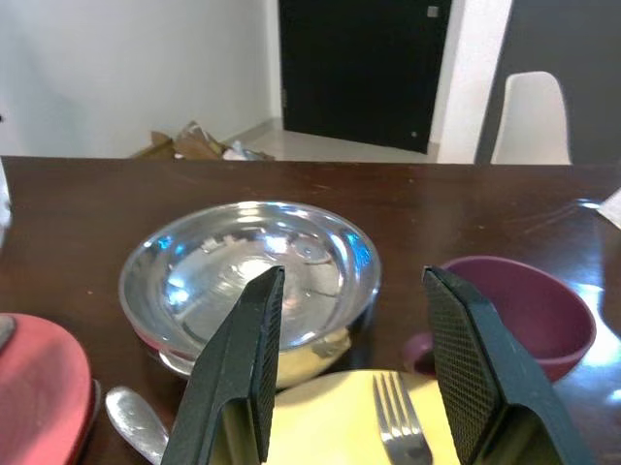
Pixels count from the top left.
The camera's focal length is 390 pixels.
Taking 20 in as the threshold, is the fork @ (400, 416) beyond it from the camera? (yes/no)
No.
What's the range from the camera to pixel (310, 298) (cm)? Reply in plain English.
The distance between the lens and pixel (310, 298) is 27.9 cm.
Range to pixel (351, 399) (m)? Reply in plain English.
The depth of pixel (351, 399) is 0.240 m.
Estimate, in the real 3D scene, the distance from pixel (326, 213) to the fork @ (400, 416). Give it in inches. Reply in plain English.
Going straight from pixel (326, 213) to the fork @ (400, 416) covers 6.5 in.
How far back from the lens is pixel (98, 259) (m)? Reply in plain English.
Pixel (98, 259) lies at roughly 0.395 m from the camera.
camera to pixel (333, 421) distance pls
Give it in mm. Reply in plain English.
Looking through the camera, pixel (333, 421) is about 228 mm away.
